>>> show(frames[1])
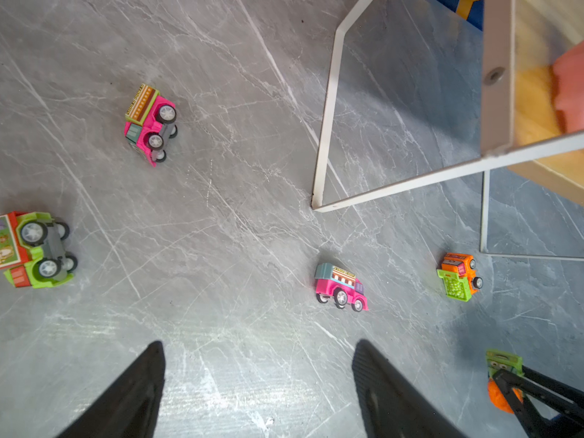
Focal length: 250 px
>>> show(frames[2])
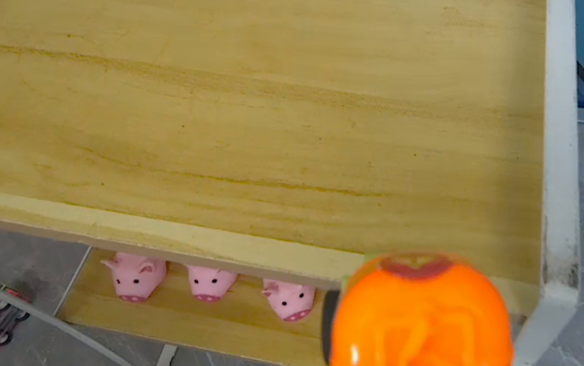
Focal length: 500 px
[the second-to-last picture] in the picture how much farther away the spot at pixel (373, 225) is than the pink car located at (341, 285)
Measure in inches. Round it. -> Approximately 2 inches
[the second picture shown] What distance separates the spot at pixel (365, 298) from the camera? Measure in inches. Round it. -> Approximately 3 inches
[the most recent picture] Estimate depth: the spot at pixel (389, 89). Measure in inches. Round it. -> Approximately 8 inches
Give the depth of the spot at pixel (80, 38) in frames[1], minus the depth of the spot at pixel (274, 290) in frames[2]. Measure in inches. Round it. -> -7 inches
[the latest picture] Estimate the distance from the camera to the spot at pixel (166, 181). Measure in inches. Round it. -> Approximately 8 inches
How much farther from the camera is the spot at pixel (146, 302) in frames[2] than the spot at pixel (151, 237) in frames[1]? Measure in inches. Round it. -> 8 inches
